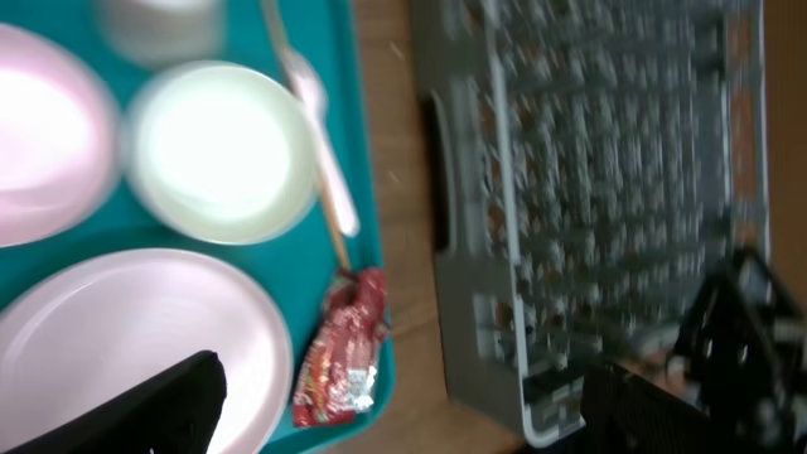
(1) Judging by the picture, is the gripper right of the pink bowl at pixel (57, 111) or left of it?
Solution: right
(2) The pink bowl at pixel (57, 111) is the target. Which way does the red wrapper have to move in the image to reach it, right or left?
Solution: left
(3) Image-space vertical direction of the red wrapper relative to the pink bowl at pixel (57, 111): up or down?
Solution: down
